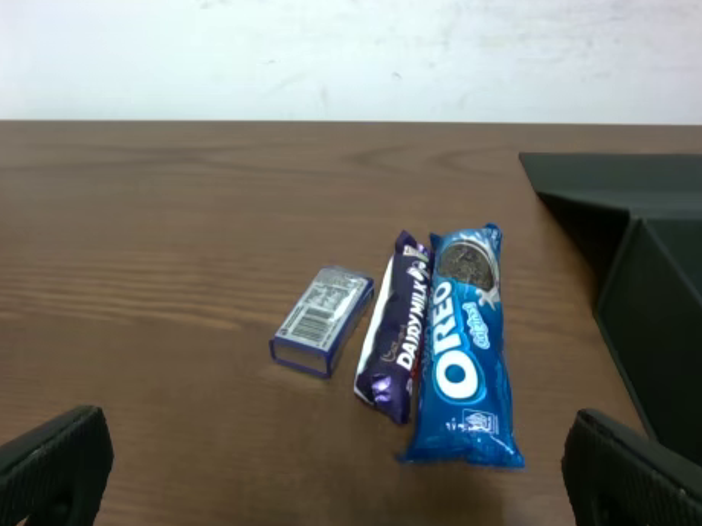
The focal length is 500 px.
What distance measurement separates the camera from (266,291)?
14.25 inches

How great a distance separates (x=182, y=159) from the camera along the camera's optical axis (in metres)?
0.533

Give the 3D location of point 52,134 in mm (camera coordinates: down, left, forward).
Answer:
(-158, 367, 592)

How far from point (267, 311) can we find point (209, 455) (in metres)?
0.111

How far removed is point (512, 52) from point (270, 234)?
1.181ft

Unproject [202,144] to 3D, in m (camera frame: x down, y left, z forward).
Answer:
(-0.137, 0.172, 0.564)

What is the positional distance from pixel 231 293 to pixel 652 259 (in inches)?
10.54

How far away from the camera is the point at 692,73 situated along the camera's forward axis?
566 mm

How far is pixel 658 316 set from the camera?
266mm

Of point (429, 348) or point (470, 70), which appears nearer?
point (429, 348)

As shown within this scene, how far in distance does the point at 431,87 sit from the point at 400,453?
459mm

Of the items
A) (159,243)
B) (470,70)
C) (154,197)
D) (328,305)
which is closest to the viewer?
(328,305)

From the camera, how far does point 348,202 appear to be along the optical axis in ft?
1.509

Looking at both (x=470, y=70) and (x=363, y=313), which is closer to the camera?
(x=363, y=313)

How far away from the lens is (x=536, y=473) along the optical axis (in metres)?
0.253

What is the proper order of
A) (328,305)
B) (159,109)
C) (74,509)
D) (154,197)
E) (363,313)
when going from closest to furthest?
(74,509) → (328,305) → (363,313) → (154,197) → (159,109)

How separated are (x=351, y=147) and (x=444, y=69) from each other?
0.490 feet

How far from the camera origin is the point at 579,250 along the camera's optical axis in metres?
0.398

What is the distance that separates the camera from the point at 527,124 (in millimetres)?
590

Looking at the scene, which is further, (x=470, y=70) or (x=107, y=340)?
(x=470, y=70)

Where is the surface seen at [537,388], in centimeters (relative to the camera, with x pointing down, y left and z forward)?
(7.3, -10.9, 29.4)

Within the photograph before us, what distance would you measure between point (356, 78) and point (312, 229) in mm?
260

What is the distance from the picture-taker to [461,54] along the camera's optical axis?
0.570 m
